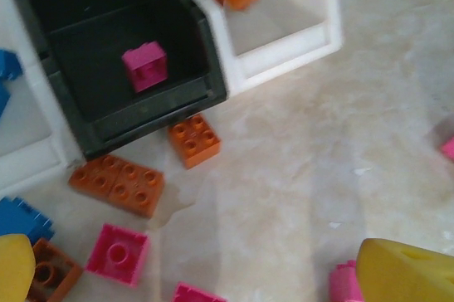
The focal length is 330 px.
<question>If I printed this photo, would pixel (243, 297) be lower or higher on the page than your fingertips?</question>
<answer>Lower.</answer>
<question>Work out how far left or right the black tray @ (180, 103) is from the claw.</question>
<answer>Left by 1.0 cm.</answer>
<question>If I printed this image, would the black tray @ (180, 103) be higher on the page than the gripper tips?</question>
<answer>Yes.</answer>
